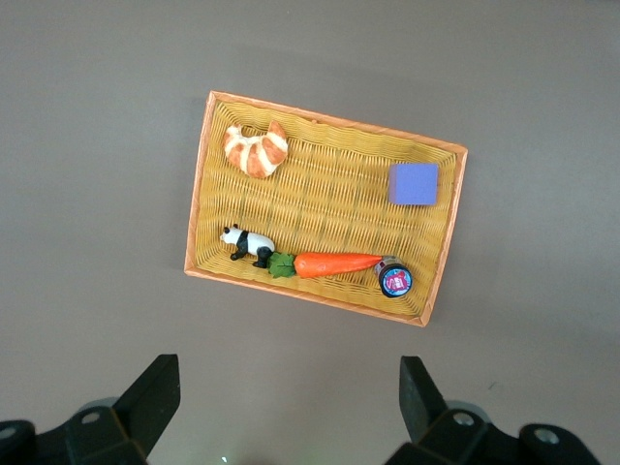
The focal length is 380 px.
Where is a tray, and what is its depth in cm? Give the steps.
Location: (324, 202)
Edge pixels: (195, 181), (450, 237)
Apparent span = √((450 − 195)² + (237 − 181)²) = 261 px
Physical span ≈ 40.0 cm
Depth = focal length × physical span ÷ apparent span = 380 × 40.0 ÷ 261 = 58.2 cm
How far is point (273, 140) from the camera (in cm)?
57.9
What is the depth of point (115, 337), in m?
0.678
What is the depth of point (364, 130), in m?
0.559
